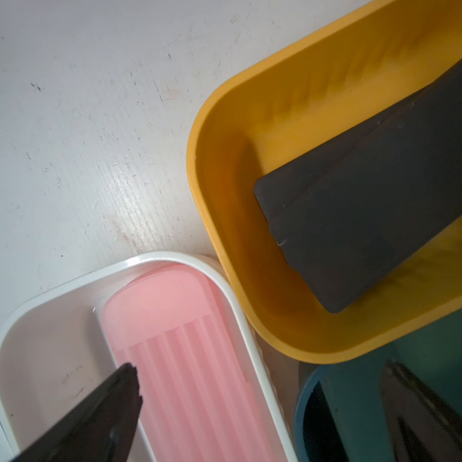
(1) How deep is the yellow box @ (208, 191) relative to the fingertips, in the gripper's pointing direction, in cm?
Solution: 8.8
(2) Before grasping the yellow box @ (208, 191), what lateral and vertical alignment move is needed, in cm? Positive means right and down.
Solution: -3.2, -3.6
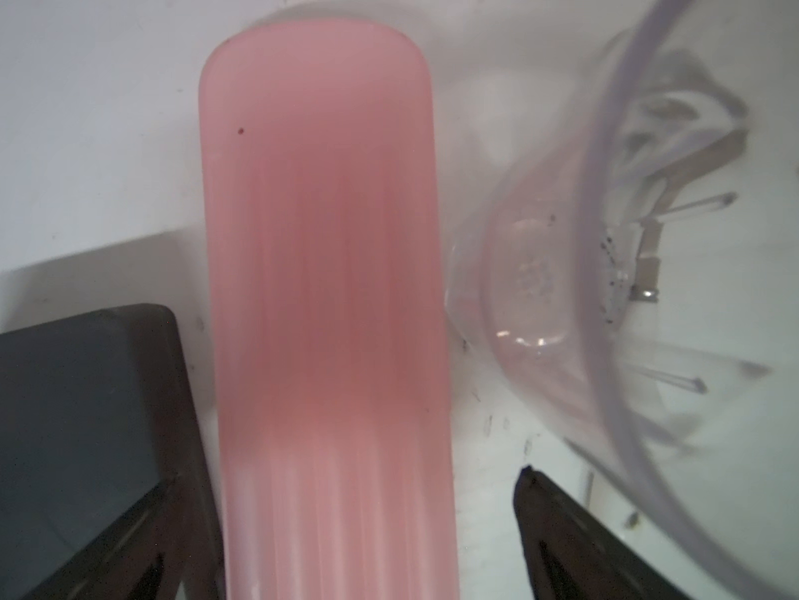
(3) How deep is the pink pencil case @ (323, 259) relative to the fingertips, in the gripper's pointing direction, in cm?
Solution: 3.4
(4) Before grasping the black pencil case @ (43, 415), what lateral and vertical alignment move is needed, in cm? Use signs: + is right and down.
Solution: -9.5, -1.2
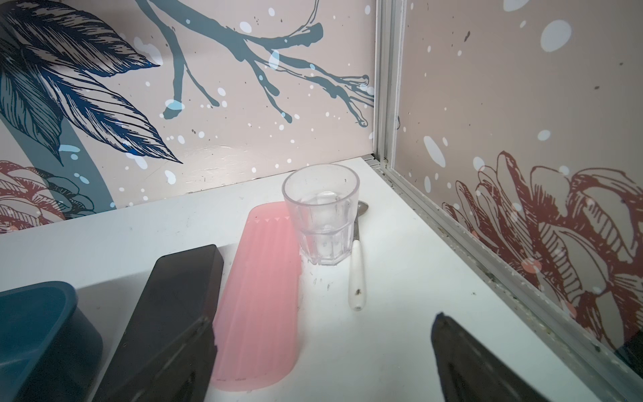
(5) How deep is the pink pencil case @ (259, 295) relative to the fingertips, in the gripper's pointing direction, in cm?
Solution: 11.2
